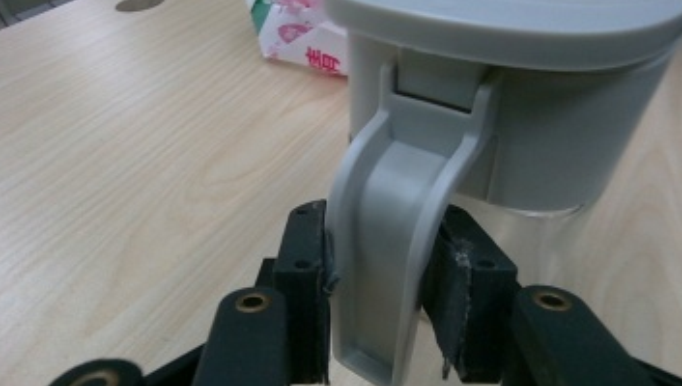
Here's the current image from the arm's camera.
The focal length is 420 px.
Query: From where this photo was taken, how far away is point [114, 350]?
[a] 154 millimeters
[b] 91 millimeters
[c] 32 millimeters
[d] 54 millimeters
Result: [a]
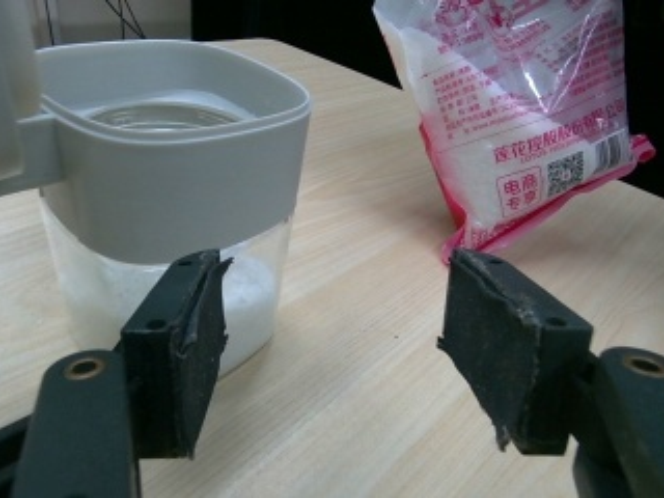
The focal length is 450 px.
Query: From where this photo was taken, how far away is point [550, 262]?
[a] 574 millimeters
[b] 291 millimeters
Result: [b]
